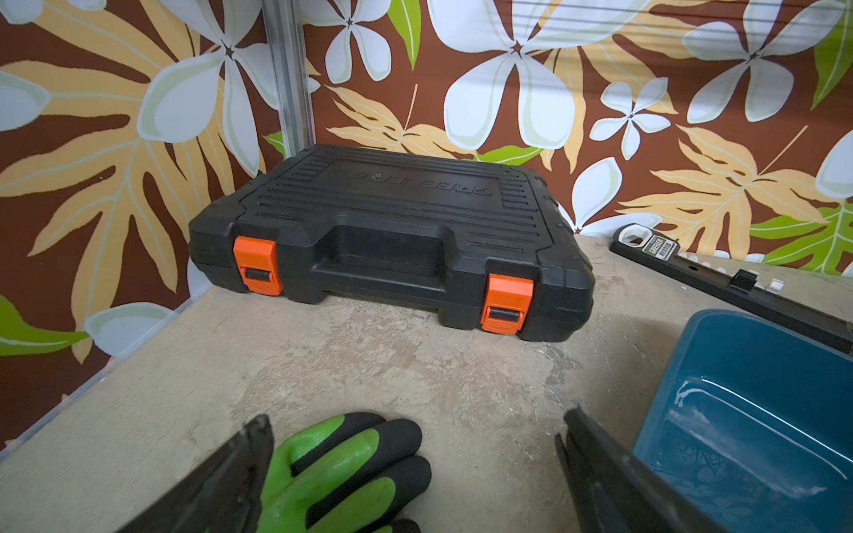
From the current fingertip position, the green glove at [341, 465] is reached by moving 5 cm to the left, 8 cm down and 4 cm forward.
Along where the gripper points, the separation between its tips and the case at [392, 231] is 20 cm.
The side-to-side move that centers the gripper on the blue bin at [747, 415] is 24 cm to the right.
The lateral offset of the case at [392, 231] from the gripper fingertips is 3 cm to the left.
The camera sees the blue bin at [747, 415] at a depth of 22 cm.
